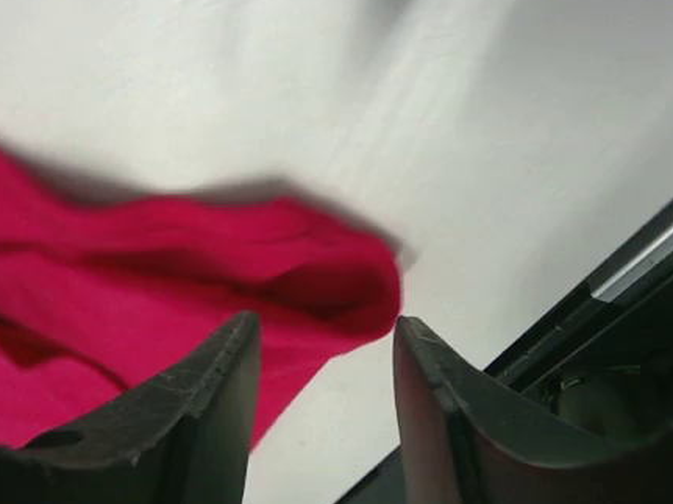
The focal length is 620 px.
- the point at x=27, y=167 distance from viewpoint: 8.4 inches
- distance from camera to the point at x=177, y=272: 9.6 inches
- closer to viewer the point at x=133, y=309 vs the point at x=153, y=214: the point at x=153, y=214
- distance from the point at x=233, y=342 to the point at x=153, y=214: 4.7 inches
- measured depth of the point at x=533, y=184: 8.1 inches
